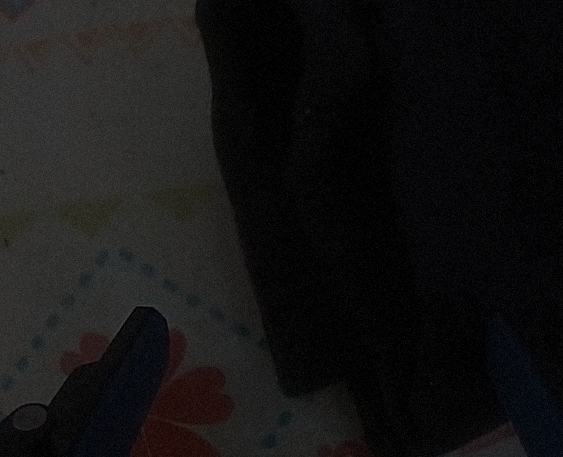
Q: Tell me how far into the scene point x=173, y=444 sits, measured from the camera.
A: roughly 13.3 cm
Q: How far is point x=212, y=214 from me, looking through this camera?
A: roughly 15.8 cm
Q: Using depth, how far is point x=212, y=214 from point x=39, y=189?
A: roughly 5.9 cm
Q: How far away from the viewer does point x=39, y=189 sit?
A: roughly 15.3 cm
